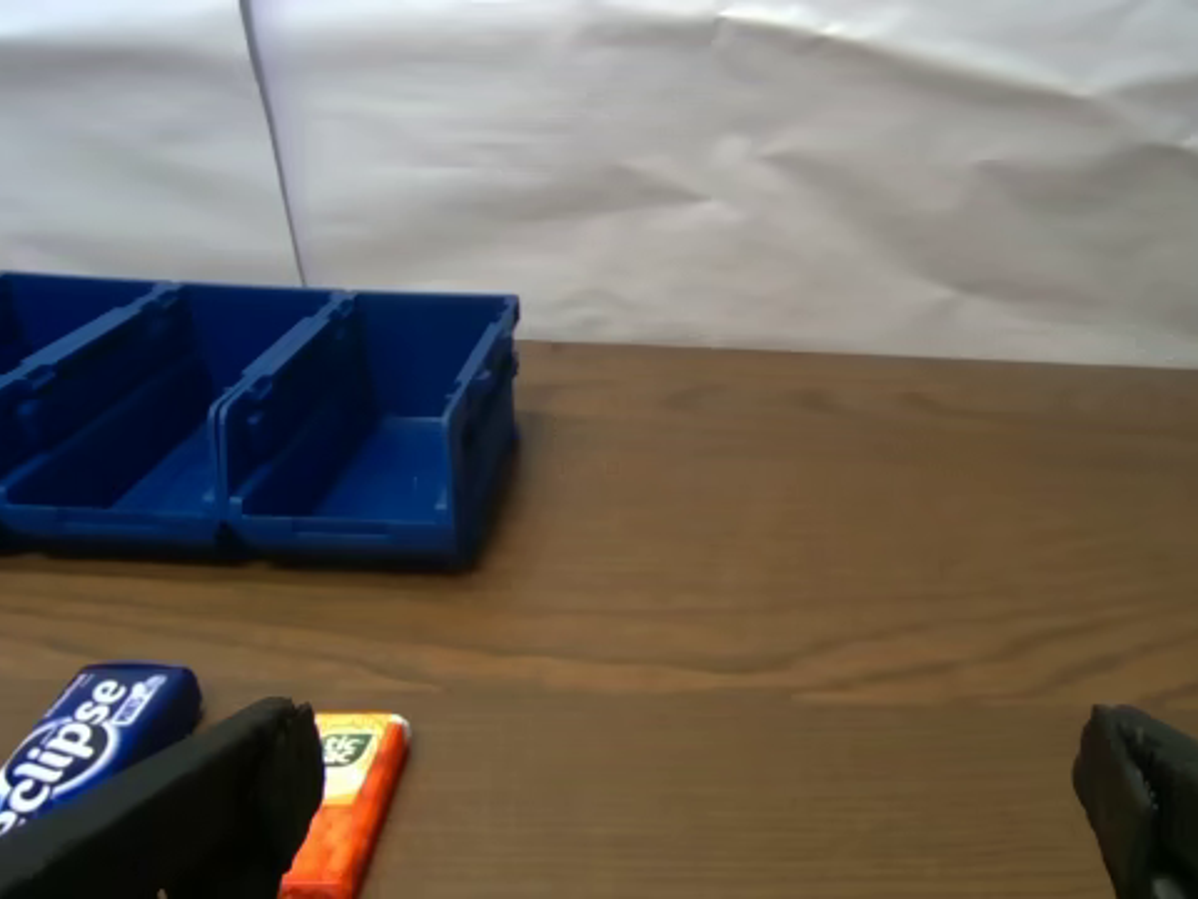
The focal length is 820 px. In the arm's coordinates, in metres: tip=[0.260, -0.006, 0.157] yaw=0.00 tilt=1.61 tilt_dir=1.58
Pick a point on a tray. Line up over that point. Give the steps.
Tray: at (215, 413)
Going straight down, the gripper lands: below the picture
Offset right in the picture ≈ -0.206 m
Offset up in the picture ≈ 0.199 m
Picture right, in the arm's axes = (cos(yaw), sin(yaw)) = (cos(0.00), sin(0.00)) = (1.000, 0.000)
Picture up, in the arm's axes = (-sin(yaw), cos(yaw)) = (0.000, 1.000)
Move = offset right · picture right + offset up · picture up = -0.206 · (1.000, 0.000) + 0.199 · (0.000, 1.000) = (-0.206, 0.199) m
Target = tip + move = (0.260, -0.006) + (-0.206, 0.199) = (0.054, 0.193) m
Length of the move = √((-0.206)² + 0.199²) = 0.286 m
Lined up before the move (within 0.02 m)? 0.286 ≥ 0.02, so no
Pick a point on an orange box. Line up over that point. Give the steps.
Orange box: at (350, 760)
Going straight down, the gripper lands: below the picture
Offset right in the picture ≈ -0.116 m
Offset up in the picture ≈ 0.093 m
Picture right, in the arm's axes = (cos(yaw), sin(yaw)) = (cos(0.00), sin(0.00)) = (1.000, 0.000)
Picture up, in the arm's axes = (-sin(yaw), cos(yaw)) = (0.000, 1.000)
Move = offset right · picture right + offset up · picture up = -0.116 · (1.000, 0.000) + 0.093 · (0.000, 1.000) = (-0.116, 0.093) m
Target = tip + move = (0.260, -0.006) + (-0.116, 0.093) = (0.144, 0.087) m
Length of the move = √((-0.116)² + 0.093²) = 0.149 m
Lined up before the move (within 0.02 m)? 0.149 ≥ 0.02, so no
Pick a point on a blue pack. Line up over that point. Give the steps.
Blue pack: at (76, 752)
Going straight down, the gripper lands: below the picture
Offset right in the picture ≈ -0.192 m
Offset up in the picture ≈ 0.078 m
Picture right, in the arm's axes = (cos(yaw), sin(yaw)) = (cos(0.00), sin(0.00)) = (1.000, 0.000)
Picture up, in the arm's axes = (-sin(yaw), cos(yaw)) = (0.000, 1.000)
Move = offset right · picture right + offset up · picture up = -0.192 · (1.000, 0.000) + 0.078 · (0.000, 1.000) = (-0.192, 0.078) m
Target = tip + move = (0.260, -0.006) + (-0.192, 0.078) = (0.068, 0.072) m
Length of the move = √((-0.192)² + 0.078²) = 0.207 m
Lined up before the move (within 0.02 m)? 0.207 ≥ 0.02, so no
